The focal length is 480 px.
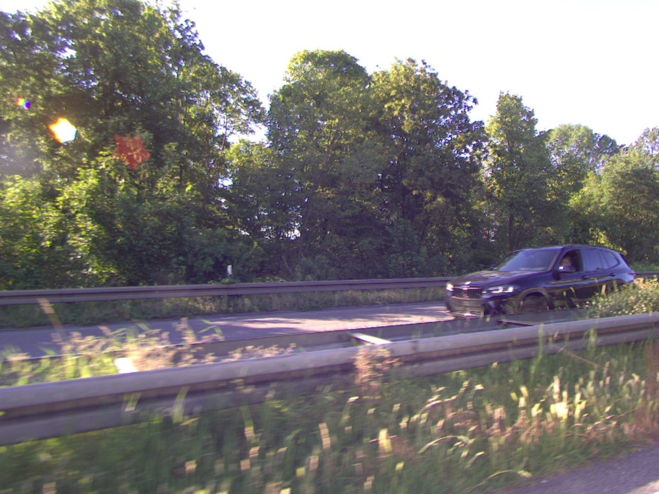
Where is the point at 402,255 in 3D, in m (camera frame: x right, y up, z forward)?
(3.03, -0.32, 19.89)

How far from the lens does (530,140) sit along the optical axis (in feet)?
75.7

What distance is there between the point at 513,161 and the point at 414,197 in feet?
17.6

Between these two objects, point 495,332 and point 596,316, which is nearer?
point 495,332

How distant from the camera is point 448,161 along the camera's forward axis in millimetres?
21683

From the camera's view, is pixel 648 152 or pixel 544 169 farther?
pixel 648 152

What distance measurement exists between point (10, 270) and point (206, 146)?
26881mm

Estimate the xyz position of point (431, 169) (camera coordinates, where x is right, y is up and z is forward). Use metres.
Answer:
(4.56, 3.34, 21.36)

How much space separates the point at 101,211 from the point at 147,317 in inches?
194

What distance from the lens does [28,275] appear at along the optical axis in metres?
14.2

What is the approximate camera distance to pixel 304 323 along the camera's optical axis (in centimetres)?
1040

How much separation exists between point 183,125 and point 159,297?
12946 millimetres

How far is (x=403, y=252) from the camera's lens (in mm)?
20154

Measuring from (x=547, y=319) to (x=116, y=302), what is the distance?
10.0 meters

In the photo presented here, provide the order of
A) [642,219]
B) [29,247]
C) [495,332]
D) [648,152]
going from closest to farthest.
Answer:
[495,332] → [29,247] → [642,219] → [648,152]

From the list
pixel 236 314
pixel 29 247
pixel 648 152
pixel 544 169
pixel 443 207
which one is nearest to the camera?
pixel 236 314

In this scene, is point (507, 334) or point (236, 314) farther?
point (236, 314)

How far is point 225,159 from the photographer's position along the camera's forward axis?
1600 inches

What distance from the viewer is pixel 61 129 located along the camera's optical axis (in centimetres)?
2259

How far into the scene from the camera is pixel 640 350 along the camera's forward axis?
5.23m

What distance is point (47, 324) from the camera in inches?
424

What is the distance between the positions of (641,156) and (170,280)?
6299cm

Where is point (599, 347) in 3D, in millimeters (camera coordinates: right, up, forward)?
(2939, -1047, 5244)
